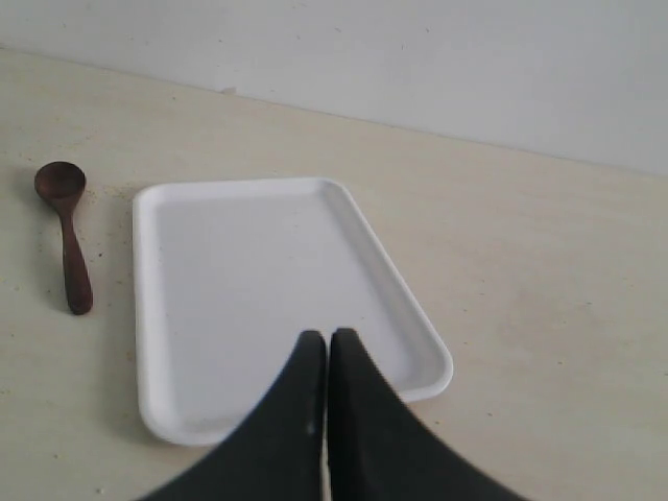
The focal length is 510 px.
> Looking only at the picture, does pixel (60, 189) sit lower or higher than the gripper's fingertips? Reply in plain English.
In the picture, pixel (60, 189) appears higher than the gripper's fingertips.
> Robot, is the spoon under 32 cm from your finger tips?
No.
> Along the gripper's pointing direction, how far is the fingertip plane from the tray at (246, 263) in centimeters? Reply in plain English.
Roughly 27.7 cm ahead of the tips.
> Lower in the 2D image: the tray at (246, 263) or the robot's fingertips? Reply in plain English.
The robot's fingertips are lower in the 2D image.
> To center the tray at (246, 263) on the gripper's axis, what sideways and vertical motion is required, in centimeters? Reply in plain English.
It's 6.5 cm left and 9.9 cm down in the gripper's frame.
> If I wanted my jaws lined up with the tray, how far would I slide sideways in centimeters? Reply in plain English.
For the tray: 6.5 cm left.
